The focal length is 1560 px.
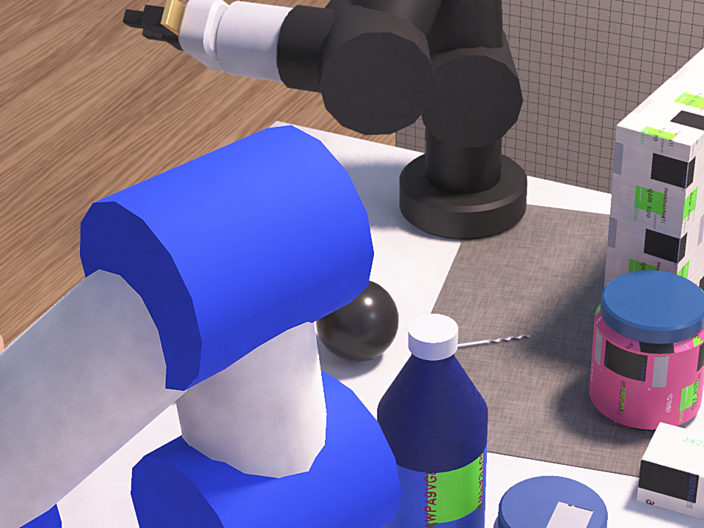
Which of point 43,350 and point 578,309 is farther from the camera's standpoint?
point 578,309

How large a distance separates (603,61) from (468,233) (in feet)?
1.458

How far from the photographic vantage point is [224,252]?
708mm

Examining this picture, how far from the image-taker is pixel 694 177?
3.786 ft

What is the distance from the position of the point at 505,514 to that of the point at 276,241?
1.026 feet

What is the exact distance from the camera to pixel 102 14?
3.893 meters

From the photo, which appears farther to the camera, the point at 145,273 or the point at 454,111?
the point at 454,111

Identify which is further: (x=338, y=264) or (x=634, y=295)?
(x=634, y=295)

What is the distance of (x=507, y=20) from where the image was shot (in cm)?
177.9

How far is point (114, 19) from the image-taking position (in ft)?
12.679

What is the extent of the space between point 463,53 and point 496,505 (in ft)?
1.332

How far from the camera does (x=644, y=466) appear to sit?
1087mm

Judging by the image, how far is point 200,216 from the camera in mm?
711

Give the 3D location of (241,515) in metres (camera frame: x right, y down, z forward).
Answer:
(-0.054, 0.124, 0.767)

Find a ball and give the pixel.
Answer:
[361,325]

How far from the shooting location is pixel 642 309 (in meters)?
1.136

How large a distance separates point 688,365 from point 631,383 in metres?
0.043

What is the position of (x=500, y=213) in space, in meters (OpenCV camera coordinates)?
(0.133, -0.045, 1.393)
